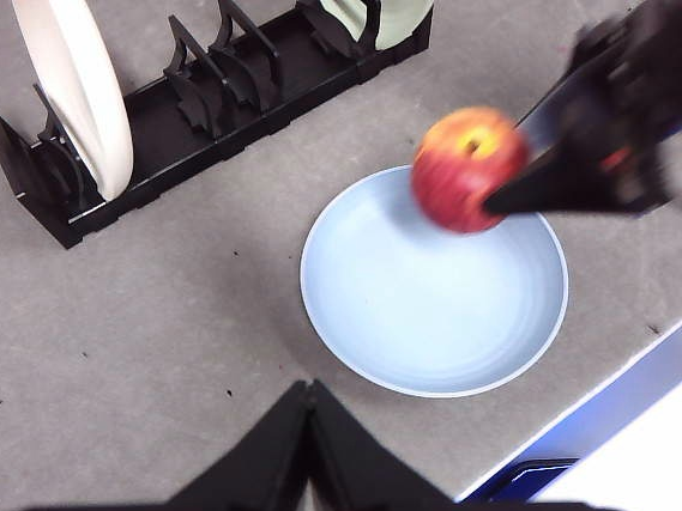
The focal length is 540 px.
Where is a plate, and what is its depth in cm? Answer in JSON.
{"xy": [433, 300], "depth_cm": 42.4}
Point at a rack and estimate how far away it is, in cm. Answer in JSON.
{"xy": [204, 101], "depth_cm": 51.3}
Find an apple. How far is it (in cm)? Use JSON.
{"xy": [466, 168], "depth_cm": 33.9}
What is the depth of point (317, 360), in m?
0.420
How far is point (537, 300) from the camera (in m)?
0.410
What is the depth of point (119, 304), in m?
0.460
